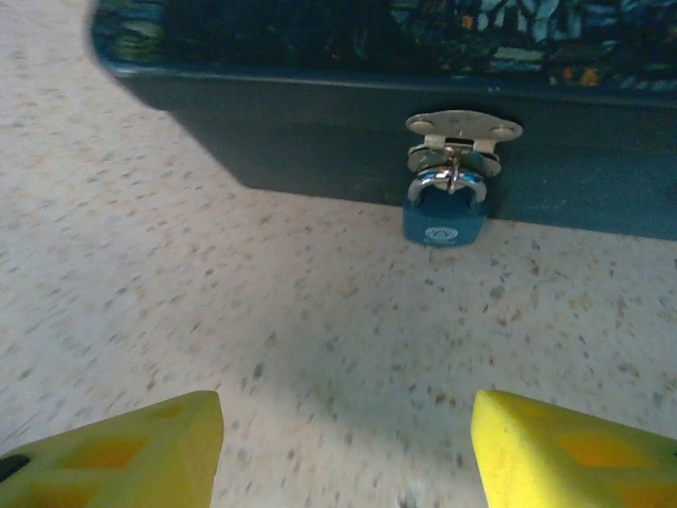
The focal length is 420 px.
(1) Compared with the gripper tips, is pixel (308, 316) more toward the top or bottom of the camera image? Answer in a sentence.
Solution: Pixel (308, 316) is closer to the top edge than the gripper tips.
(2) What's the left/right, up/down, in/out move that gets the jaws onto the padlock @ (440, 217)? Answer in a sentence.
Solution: Shift 2.7 centimeters right, 3.0 centimeters up and 4.4 centimeters forward.
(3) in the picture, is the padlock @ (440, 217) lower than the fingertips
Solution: No.
